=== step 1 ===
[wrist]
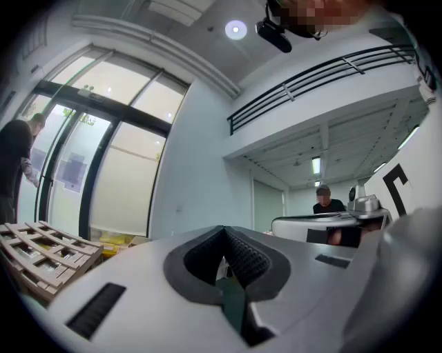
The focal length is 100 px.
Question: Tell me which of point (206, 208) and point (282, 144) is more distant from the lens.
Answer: point (282, 144)

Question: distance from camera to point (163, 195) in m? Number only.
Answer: 1.28

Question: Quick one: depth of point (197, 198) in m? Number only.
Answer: 1.64

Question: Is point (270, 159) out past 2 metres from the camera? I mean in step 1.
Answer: yes

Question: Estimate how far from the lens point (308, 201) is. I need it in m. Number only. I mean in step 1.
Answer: 4.77

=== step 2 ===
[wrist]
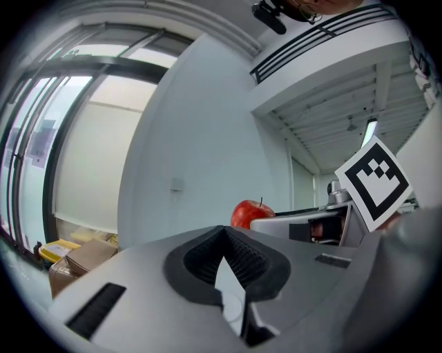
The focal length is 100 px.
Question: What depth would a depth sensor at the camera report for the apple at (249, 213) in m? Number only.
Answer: 0.15

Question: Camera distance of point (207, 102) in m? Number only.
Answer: 0.92

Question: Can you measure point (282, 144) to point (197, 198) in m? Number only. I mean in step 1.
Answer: 2.02

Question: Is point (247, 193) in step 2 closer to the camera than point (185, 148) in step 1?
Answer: yes

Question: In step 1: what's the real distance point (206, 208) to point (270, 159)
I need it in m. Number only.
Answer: 2.15

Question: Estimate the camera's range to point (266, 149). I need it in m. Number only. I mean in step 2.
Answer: 1.37

